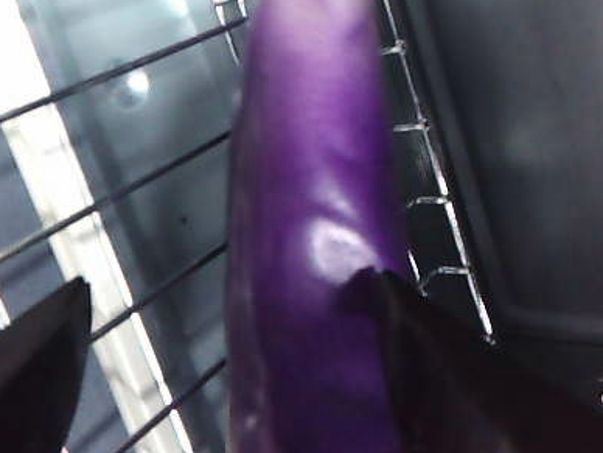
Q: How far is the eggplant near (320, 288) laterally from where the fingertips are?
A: right: 1.4 centimetres
